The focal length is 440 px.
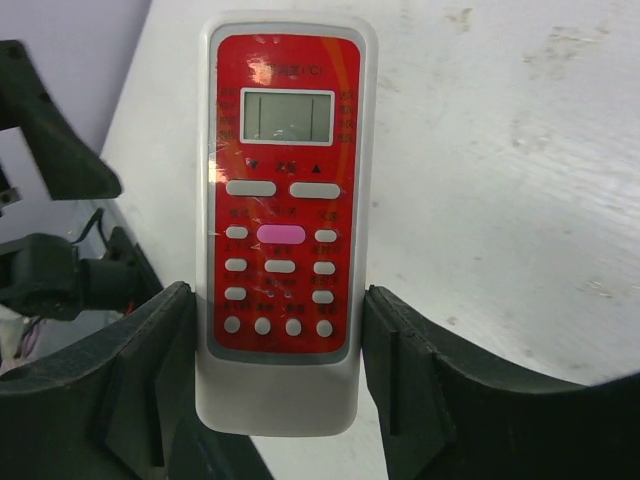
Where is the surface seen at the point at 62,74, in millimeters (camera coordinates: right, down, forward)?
(-383, -247, 615)

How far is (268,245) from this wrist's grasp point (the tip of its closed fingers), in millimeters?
25

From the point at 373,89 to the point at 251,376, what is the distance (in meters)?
0.095

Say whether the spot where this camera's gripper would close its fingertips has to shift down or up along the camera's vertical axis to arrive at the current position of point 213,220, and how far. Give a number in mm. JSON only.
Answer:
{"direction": "up", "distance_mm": 24}

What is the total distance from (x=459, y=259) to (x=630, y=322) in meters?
0.085

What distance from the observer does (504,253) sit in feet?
0.800

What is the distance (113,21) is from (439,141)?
1.888 feet

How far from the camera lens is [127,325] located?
0.100 meters

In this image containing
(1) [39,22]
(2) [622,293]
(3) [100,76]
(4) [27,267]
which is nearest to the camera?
(2) [622,293]

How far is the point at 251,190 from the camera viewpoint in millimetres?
127

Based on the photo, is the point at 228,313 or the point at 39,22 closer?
the point at 228,313

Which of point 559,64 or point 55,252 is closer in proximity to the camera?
point 559,64

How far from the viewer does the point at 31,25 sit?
0.561m

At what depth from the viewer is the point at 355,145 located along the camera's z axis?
0.127m

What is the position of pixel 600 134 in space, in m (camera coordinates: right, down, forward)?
(0.136, -0.051, 0.220)

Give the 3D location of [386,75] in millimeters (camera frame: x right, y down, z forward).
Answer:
(47, -117, 312)

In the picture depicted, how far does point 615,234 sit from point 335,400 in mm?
160

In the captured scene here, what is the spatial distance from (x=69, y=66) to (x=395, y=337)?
2.309 feet

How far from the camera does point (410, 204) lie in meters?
0.287

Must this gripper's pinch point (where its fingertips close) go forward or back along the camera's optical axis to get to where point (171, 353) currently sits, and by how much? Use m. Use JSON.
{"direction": "back", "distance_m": 0.044}

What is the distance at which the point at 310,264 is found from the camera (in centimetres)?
13.2

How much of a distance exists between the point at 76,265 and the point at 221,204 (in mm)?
421

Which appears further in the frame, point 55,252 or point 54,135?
point 55,252

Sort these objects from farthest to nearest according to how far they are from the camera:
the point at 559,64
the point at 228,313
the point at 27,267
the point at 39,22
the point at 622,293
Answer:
1. the point at 39,22
2. the point at 27,267
3. the point at 559,64
4. the point at 622,293
5. the point at 228,313

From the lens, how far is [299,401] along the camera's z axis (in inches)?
5.45

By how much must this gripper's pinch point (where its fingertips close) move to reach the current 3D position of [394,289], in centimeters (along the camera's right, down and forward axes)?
(6.2, 1.4, 13.8)

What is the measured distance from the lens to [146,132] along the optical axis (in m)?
0.578
